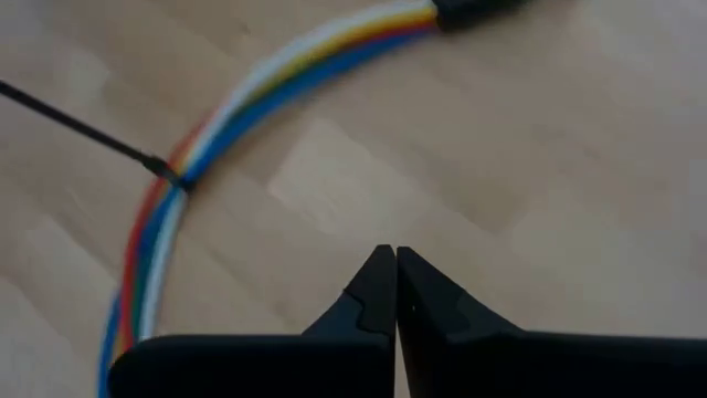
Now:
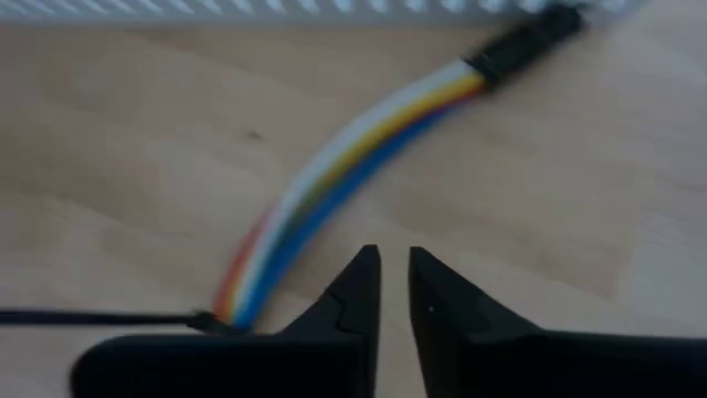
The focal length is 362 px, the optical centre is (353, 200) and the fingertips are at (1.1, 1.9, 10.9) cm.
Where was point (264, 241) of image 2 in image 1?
[222, 114]
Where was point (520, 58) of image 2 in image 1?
[481, 4]
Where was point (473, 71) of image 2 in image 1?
[431, 4]
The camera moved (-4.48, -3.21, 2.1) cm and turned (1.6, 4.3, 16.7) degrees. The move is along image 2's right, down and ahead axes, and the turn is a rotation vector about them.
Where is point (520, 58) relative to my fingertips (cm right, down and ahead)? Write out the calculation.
Same point in image 1: (481, 4)
Lens distortion: small
Without the rotation = (481, 4) rotated by (-1.6, -4.3, -16.7) degrees = (392, -4)
Disparity in x = 392 − 520 = -128 px
Pixels from centre = 392 − 353 = 39 px
Depth = (focal length × move right − pixels from centre × move ahead) / disparity = (362 × (-4.48) − 39 × 2.1) / (-128) = (-1621.76 − 81.9) / (-128) = -1703.66 / (-128) = 13.3 cm
Right of the camera = (x − centre x) × depth / focal length = (520 − 353) × 13.3 / 362 = 6.1 cm
Down from the camera = (y − centre y) × depth / focal length = (58 − 200) × 13.3 / 362 = -5.2 cm
Offset = (right, down, depth) − fingertips = (6.1, -5.2, 13.3) − (1.1, 1.9, 10.9) = (5.0, -7.1, 2.4) cm
Between the fingers? no
